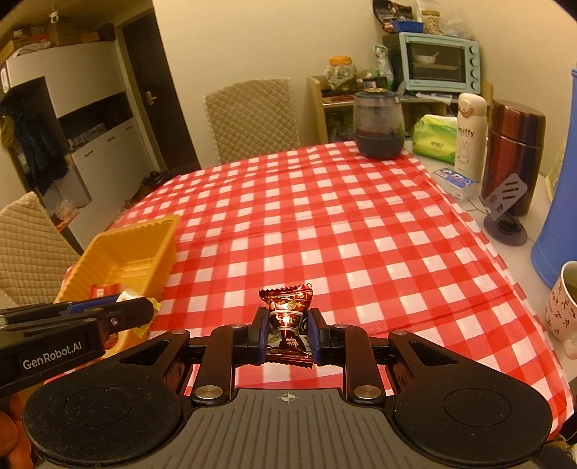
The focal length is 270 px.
Input: Does the spot at pixel (112,66) lie farther from the camera than the dark red candy located at (287,318)?
Output: yep
Input: Is the spot at pixel (261,46) less than 53 cm out from the lens?
Output: nope
Input: does the spot at pixel (364,359) exceed 10 cm in distance from the camera
Output: nope
Input: Is the spot at pixel (79,104) at less than 100 cm from the camera?
Output: nope
Input: Estimate, in the real 3D scene, the distance from the dark red candy located at (287,318) to the spot at pixel (364,359). (in centimeters) Digits only.
Output: 6.5
Input: Which of these is closer to the viewer: the spot at pixel (148,437) or the spot at pixel (96,242)?
Output: spot at pixel (148,437)
